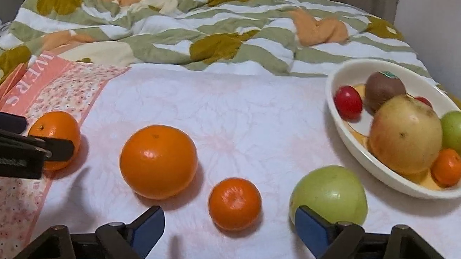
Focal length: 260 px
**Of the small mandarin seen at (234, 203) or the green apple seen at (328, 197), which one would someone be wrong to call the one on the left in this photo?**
the green apple

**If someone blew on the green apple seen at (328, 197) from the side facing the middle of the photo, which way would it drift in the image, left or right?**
right

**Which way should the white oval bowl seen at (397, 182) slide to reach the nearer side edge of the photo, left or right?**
right

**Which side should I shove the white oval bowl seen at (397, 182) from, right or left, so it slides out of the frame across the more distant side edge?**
right

